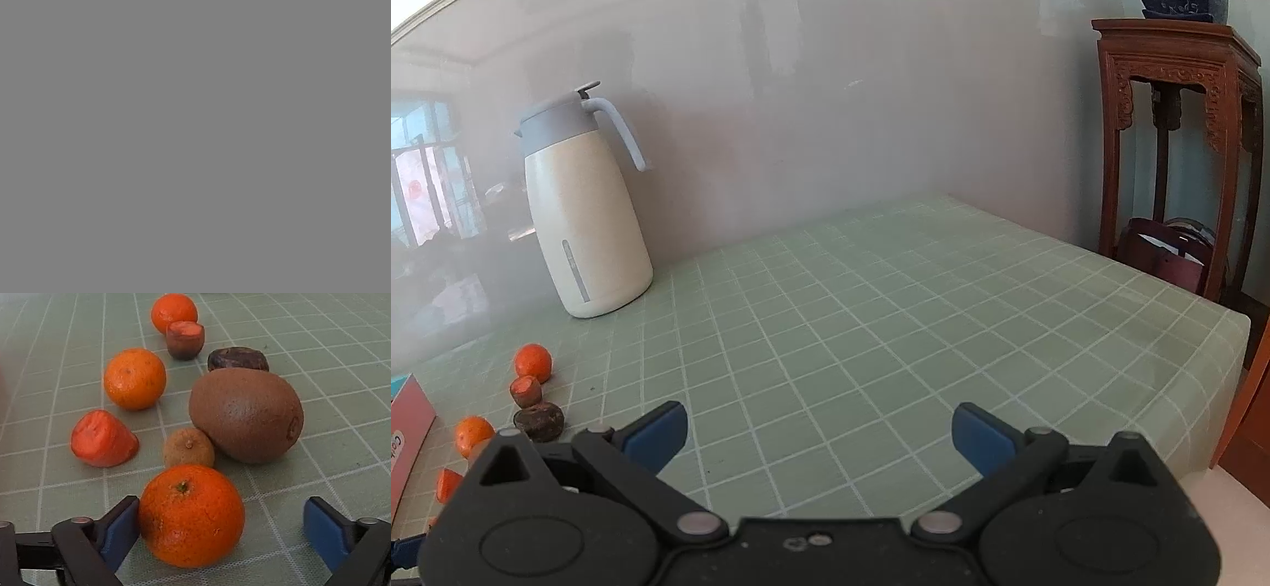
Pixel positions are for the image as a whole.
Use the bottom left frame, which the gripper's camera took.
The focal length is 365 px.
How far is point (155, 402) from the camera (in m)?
0.235
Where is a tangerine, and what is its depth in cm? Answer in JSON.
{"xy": [192, 515], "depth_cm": 12.4}
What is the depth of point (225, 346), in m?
0.298
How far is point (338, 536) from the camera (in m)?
0.104
